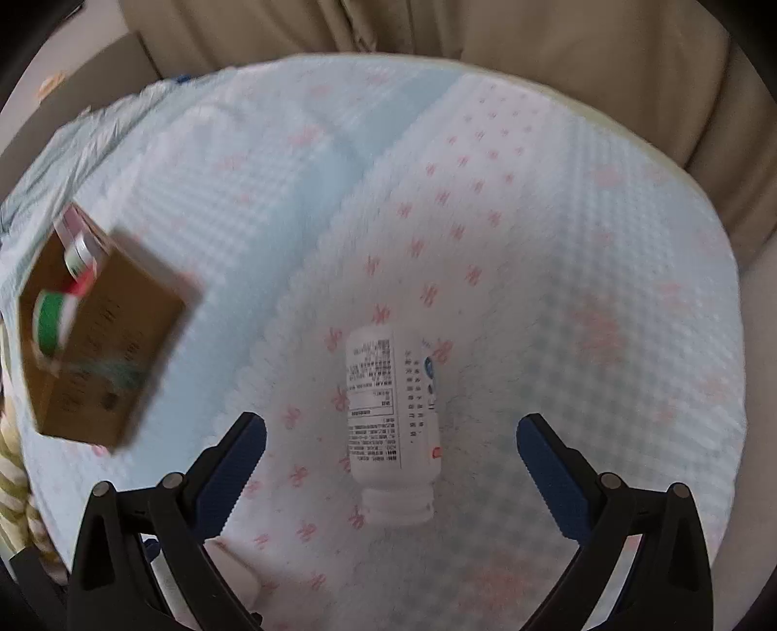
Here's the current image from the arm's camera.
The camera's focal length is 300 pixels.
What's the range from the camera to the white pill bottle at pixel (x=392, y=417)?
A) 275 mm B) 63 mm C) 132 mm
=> C
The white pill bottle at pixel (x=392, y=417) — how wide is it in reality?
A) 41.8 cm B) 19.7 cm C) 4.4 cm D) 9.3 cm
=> C
